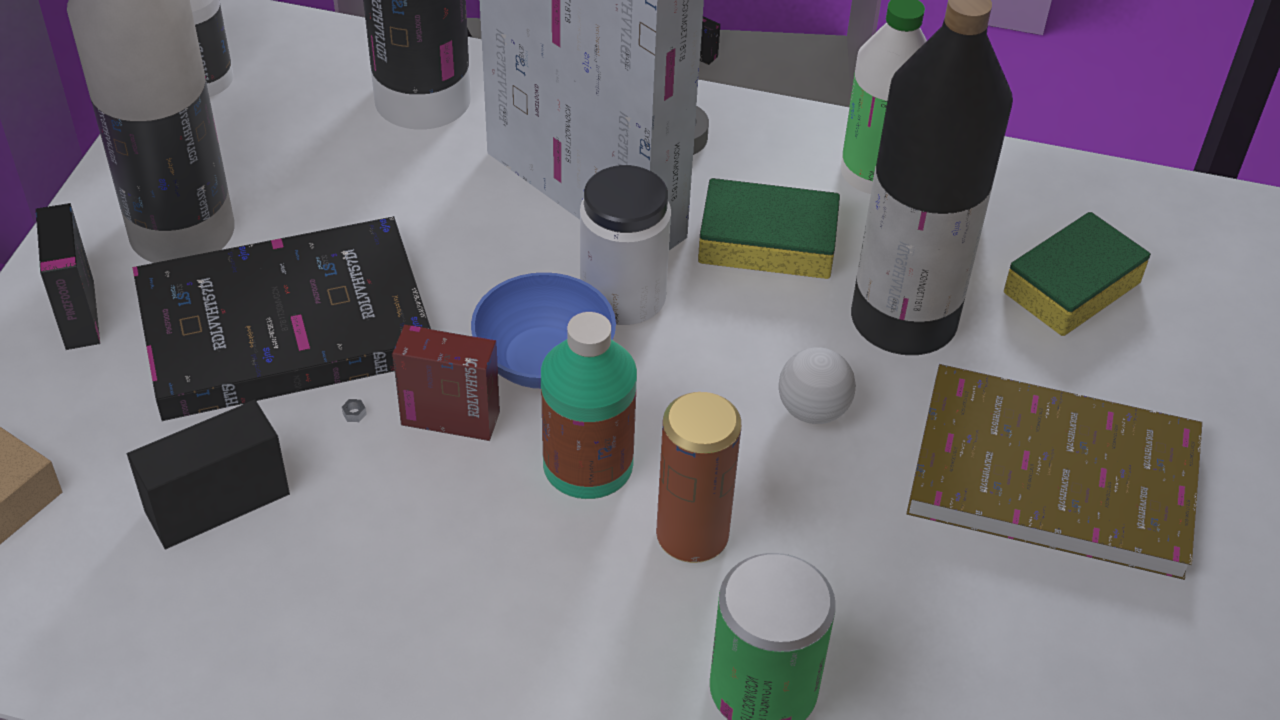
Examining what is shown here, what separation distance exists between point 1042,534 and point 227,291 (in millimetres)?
656

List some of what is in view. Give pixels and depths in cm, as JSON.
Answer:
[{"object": "box", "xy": [447, 382], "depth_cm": 125.6}, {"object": "can", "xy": [697, 476], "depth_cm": 114.9}]

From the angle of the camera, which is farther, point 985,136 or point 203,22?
point 203,22

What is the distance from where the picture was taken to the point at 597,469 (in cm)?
123.9

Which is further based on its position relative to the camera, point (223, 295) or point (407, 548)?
point (223, 295)

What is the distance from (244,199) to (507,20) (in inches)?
11.17

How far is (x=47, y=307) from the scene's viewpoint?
1.378 meters

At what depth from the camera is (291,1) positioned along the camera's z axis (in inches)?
126.10

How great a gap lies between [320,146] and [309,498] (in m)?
0.392

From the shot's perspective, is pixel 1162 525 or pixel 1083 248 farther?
pixel 1083 248

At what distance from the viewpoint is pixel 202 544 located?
48.32 inches

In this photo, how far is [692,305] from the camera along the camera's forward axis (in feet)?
4.593

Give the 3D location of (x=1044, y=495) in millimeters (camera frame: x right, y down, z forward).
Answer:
(296, 99, 1254)

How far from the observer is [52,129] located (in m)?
2.621

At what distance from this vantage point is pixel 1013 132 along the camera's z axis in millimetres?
3010

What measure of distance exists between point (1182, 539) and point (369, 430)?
60.5 centimetres

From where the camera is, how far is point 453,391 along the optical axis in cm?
126.2

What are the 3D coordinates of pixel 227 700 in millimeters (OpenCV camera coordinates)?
(-276, 227, 1143)
